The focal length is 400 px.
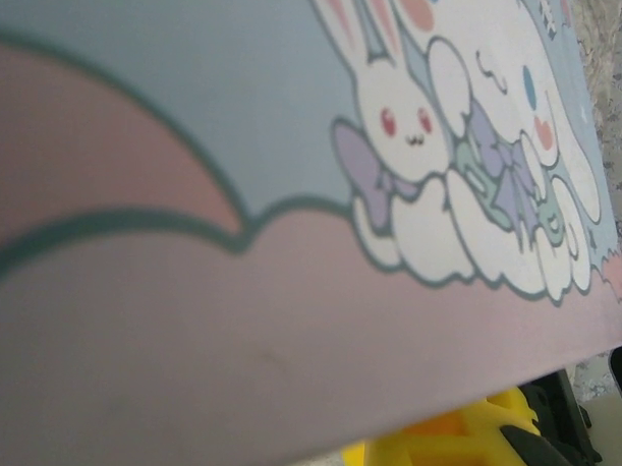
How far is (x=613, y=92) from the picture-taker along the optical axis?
0.53 meters

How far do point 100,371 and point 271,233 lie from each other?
0.051 feet

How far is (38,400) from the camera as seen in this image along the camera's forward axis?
0.075 ft

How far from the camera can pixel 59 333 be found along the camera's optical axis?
0.02 meters

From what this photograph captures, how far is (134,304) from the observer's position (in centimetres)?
2.6

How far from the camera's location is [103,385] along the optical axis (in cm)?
2.5

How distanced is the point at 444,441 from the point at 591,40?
48.9cm

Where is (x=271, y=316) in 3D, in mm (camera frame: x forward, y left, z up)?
(32, 3, -7)

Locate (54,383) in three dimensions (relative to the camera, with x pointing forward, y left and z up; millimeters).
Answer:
(23, 15, -9)

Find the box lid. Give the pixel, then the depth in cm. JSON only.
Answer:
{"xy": [286, 192], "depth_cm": 3.5}

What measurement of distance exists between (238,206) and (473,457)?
0.164 ft

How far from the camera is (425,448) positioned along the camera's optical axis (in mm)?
58

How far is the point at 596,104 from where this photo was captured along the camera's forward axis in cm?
44.0

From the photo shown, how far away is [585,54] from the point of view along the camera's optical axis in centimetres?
39.4
